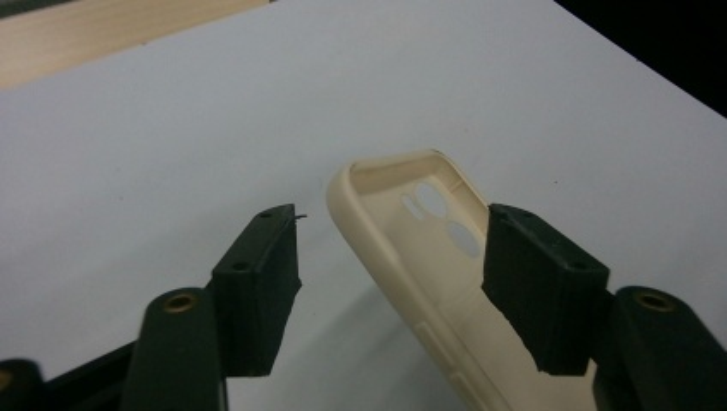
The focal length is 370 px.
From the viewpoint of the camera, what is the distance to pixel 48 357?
17.0cm

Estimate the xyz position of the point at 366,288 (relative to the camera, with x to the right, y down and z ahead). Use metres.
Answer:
(0.002, 0.048, 0.217)

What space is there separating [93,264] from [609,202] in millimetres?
348

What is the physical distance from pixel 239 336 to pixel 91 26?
1.132ft

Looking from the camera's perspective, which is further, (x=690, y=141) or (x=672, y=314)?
(x=690, y=141)

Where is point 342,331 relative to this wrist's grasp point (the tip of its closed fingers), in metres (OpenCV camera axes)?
(-0.021, 0.061, 0.089)

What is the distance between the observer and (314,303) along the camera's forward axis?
0.207 meters

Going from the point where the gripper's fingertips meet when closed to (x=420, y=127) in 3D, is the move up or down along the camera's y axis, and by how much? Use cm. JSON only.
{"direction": "up", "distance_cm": 6.8}

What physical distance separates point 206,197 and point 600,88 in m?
0.363

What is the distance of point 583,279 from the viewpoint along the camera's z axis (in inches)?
2.75

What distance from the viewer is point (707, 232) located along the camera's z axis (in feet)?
0.958

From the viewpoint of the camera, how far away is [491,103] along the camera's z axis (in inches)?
12.42

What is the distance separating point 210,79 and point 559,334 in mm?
274

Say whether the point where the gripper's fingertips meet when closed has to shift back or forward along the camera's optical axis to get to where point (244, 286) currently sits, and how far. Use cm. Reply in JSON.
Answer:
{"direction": "back", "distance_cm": 4.6}

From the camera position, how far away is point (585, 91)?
34.6 centimetres

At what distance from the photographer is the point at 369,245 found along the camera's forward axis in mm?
113

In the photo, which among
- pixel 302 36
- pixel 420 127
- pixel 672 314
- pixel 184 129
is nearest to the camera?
pixel 672 314

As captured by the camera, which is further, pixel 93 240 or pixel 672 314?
pixel 93 240

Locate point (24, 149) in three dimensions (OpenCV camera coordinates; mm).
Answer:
(-198, -33, 216)

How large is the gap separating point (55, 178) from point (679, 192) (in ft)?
1.477

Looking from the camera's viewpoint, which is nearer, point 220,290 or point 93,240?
point 220,290

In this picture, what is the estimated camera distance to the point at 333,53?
308 mm

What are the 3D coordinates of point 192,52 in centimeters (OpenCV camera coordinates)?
(-12.8, -11.6, 27.9)

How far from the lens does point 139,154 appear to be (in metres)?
0.230

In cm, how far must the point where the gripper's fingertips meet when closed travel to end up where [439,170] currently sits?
7.2

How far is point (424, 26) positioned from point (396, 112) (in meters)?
0.116

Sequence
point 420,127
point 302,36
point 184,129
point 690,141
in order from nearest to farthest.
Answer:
point 184,129 < point 420,127 < point 302,36 < point 690,141
